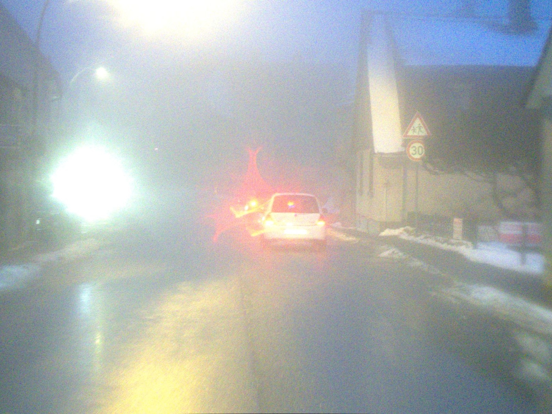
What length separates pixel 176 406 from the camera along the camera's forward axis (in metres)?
8.18

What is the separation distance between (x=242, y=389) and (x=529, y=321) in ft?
18.1

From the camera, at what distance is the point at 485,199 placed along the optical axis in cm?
3622

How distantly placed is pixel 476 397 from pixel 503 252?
60.7 feet

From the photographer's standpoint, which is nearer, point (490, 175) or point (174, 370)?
point (174, 370)

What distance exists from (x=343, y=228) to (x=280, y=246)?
157cm

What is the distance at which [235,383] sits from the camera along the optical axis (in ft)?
30.1

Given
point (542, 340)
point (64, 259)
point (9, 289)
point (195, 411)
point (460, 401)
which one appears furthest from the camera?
point (64, 259)

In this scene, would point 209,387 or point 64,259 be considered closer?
point 209,387

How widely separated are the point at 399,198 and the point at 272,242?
8625 mm

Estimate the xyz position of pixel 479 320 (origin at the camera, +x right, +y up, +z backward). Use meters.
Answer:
(2.37, -1.32, -13.77)

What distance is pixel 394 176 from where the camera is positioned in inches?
1427

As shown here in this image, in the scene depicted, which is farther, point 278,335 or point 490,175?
point 490,175

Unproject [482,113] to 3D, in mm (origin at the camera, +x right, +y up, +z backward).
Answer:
(5197, 2345, -29791)

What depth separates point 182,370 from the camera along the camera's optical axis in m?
9.78

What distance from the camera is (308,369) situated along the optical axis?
992 centimetres

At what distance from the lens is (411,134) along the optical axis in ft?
108

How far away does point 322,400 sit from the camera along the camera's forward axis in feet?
28.0

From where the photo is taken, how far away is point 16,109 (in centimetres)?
2505

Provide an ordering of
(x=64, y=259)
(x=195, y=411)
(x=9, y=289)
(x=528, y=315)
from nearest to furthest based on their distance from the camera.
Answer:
(x=195, y=411)
(x=528, y=315)
(x=9, y=289)
(x=64, y=259)

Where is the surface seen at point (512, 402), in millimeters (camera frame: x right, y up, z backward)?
(1709, -1403, -8548)

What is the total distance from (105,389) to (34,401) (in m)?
0.60

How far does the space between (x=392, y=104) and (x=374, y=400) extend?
29.3m
